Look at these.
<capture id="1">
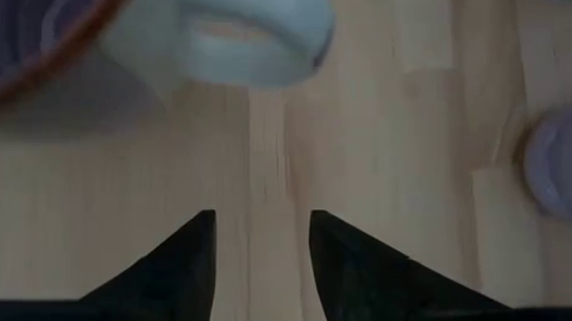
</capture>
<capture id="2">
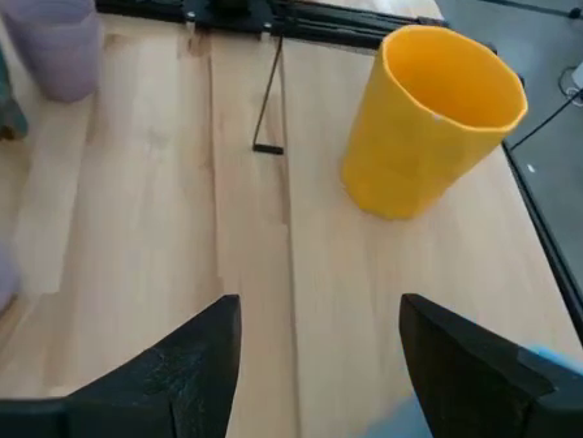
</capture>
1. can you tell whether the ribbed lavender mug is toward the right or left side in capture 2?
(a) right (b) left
b
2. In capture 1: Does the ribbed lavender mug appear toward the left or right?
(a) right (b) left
a
